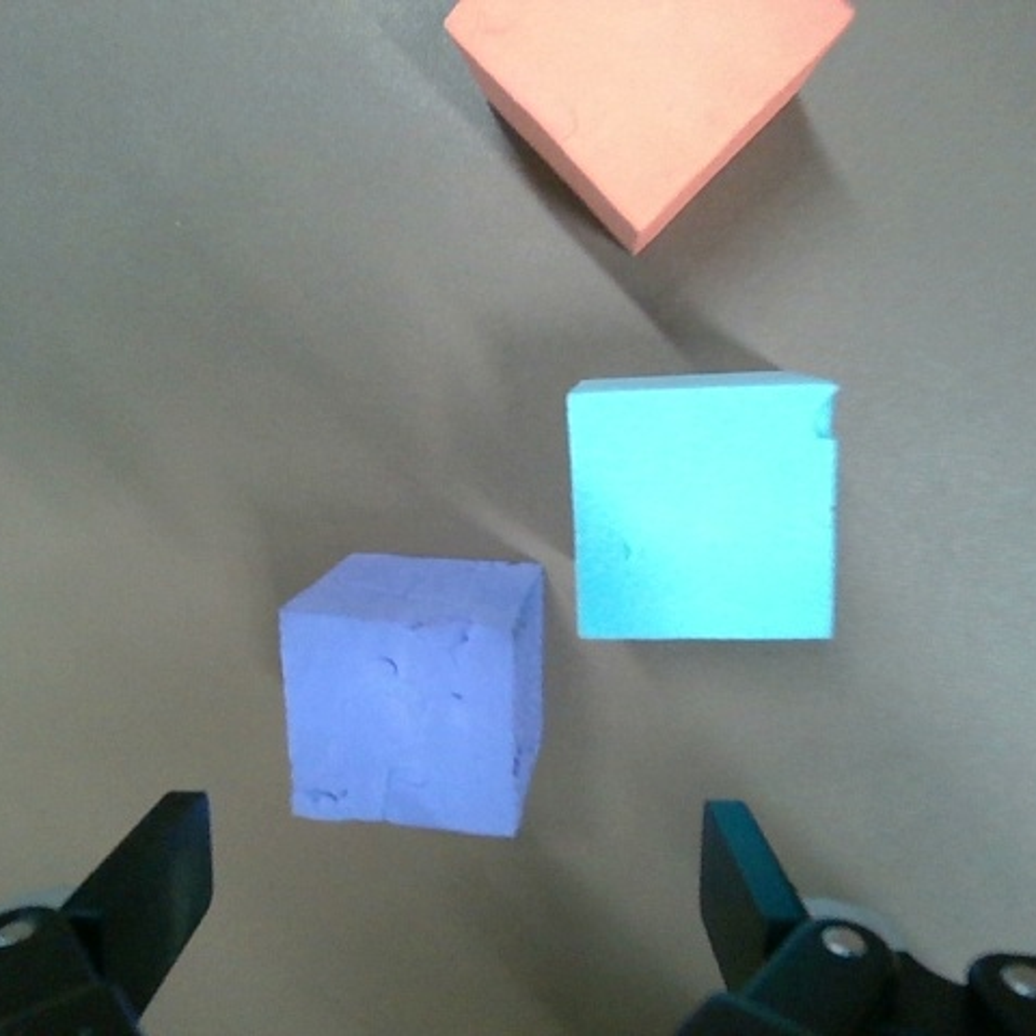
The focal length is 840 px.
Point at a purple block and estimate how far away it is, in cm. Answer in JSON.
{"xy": [413, 691], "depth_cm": 21.3}
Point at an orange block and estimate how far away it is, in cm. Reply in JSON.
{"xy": [644, 98], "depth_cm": 17.3}
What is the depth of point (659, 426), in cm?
18.6
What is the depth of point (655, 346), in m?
0.241
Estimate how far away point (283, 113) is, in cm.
24.1
